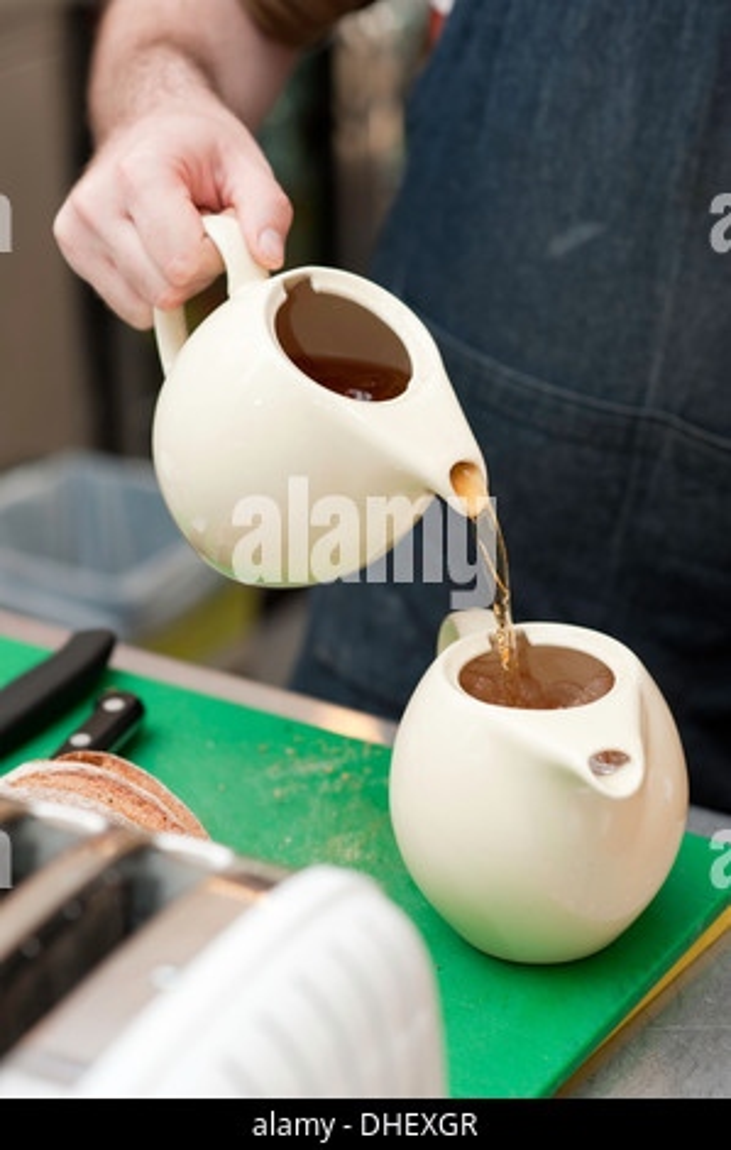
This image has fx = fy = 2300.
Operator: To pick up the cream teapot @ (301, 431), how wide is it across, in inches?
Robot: 6.7 in
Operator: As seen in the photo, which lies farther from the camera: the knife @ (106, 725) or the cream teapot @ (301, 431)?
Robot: the knife
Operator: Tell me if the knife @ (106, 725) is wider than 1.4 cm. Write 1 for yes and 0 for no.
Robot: 1
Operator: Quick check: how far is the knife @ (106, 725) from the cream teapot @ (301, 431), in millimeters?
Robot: 260 mm
